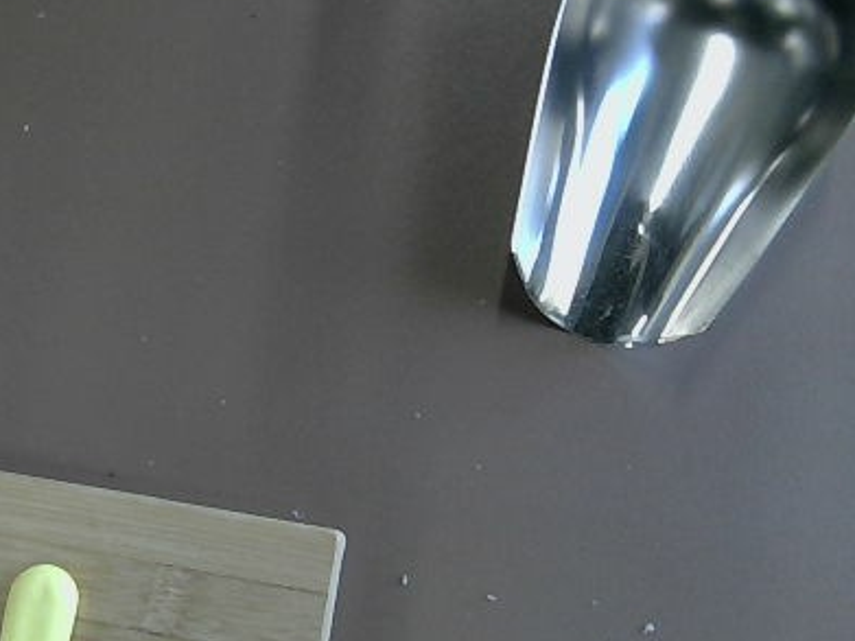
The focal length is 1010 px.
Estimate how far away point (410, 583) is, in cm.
33.9
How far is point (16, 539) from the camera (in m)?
0.334
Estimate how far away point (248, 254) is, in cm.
35.4
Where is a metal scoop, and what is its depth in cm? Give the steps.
Pixel: (724, 31)
Endpoints: (543, 77), (832, 145)
Span in pixels = √((832 - 543)² + (145 - 77)²) = 297 px
Actual span ≈ 9.3 cm
Depth = focal length × actual span / span in pixels = 1010 × 9.3 / 297 = 31.6 cm
